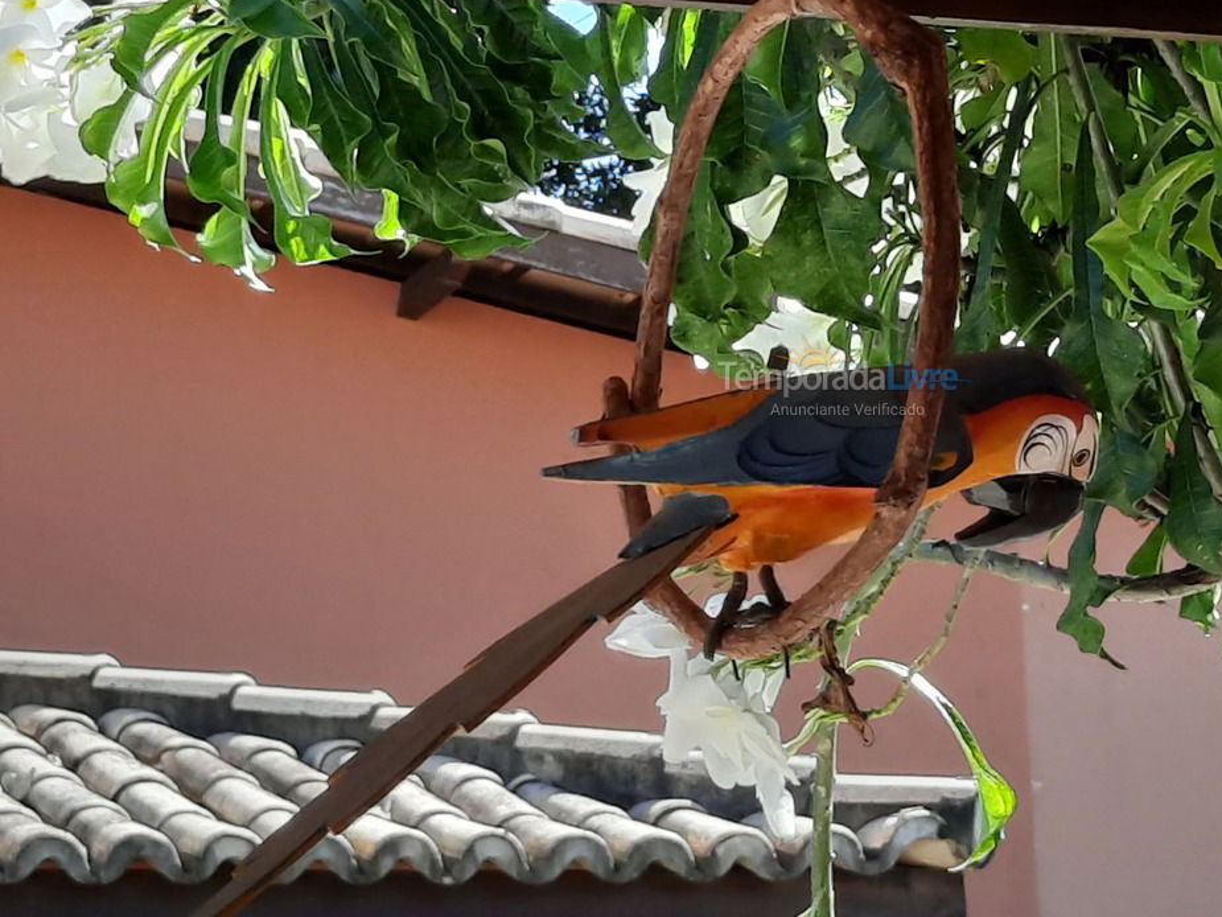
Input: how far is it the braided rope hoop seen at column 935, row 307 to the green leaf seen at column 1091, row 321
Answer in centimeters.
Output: 43 centimetres
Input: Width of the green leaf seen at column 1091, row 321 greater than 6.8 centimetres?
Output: no
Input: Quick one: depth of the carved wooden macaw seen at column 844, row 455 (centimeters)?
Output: 170 centimetres
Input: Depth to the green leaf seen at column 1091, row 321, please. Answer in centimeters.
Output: 205 centimetres
